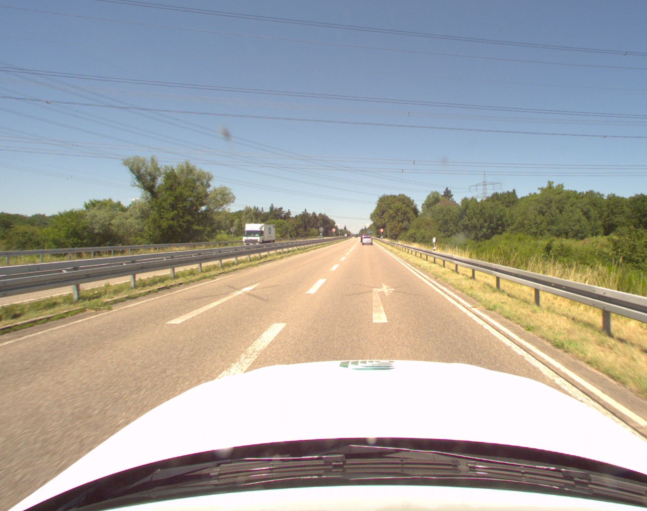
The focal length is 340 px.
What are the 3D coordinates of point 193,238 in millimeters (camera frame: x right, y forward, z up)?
(-20169, 56266, 2720)

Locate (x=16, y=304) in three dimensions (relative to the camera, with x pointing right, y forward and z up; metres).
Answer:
(-7.34, 9.25, -1.13)

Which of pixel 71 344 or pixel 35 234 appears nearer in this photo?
pixel 71 344

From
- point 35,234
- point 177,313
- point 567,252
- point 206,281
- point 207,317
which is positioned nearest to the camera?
point 207,317

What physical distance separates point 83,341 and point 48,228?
177ft

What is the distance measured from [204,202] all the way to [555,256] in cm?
5326

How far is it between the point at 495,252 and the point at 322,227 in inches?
1571

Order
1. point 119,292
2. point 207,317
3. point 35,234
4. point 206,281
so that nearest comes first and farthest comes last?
point 207,317 < point 119,292 < point 206,281 < point 35,234

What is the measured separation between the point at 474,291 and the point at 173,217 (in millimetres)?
52826

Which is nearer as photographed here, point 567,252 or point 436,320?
point 436,320

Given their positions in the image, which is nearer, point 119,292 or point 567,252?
point 119,292

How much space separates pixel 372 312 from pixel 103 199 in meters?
73.4

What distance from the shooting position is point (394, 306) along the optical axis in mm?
7149

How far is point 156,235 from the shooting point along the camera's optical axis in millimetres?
54429

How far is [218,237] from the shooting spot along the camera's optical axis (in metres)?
78.7

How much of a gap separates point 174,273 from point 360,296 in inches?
366

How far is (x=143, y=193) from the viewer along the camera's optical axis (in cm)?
6441

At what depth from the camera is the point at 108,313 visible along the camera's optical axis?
7.72 metres

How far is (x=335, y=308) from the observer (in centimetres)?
728

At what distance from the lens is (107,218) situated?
53.9 m

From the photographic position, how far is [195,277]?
1292 cm

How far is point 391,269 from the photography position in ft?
48.8

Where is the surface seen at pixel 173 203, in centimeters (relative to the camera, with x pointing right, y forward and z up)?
(-2217, 5352, 786)
